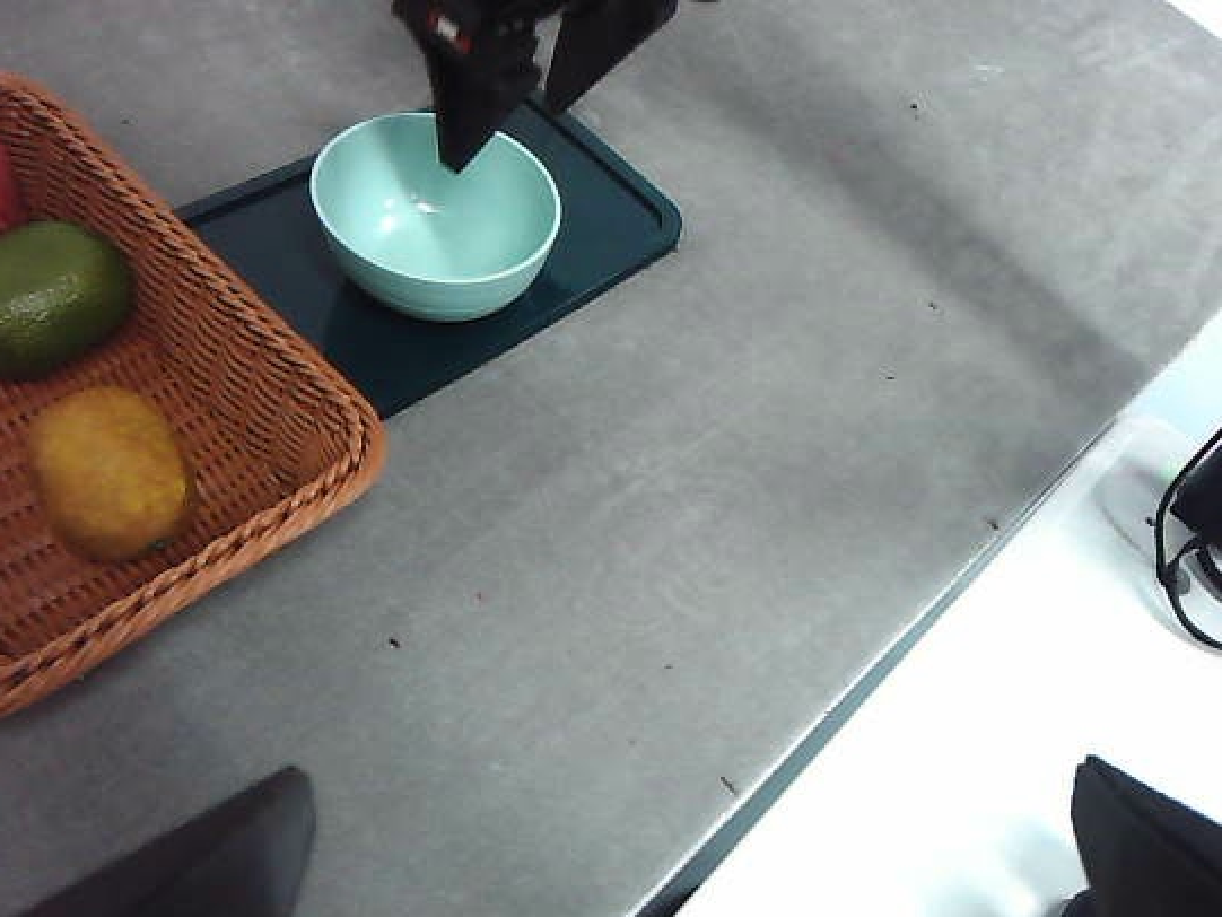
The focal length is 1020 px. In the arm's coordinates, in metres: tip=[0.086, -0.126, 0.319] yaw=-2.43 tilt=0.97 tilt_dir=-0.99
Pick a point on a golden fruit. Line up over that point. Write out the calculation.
Golden fruit: pixel (107, 473)
Going straight down, the gripper lands: below the image
Offset right in the image ~ -0.189 m
Offset up in the image ~ 0.202 m
Image right, in the arm's axes = (cos(yaw), sin(yaw)) = (cos(-2.43), sin(-2.43)) = (-0.757, -0.653)
Image up, in the arm's axes = (-sin(yaw), cos(yaw)) = (0.653, -0.757)
Move = offset right * image right + offset up * image up = -0.189 * (-0.757, -0.653) + 0.202 * (0.653, -0.757) = (0.275, -0.029) m
Goal = tip + move = (0.086, -0.126) + (0.275, -0.029) = (0.361, -0.155) m
Distance to move = sqrt(0.275**2 + (-0.029)**2) = 0.277 m
Lined up before the move (within 0.02 m)? 0.277 >= 0.02, so no
